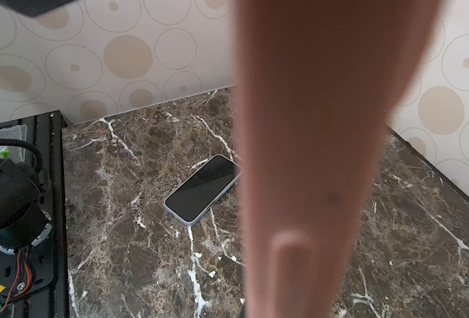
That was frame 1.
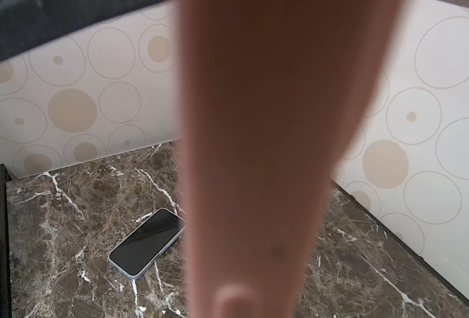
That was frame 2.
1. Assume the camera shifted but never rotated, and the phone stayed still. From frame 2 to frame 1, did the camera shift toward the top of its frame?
no
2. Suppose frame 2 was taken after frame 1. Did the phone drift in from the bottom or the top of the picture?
the top
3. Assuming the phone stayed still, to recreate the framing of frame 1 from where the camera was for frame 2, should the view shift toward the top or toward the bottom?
toward the bottom
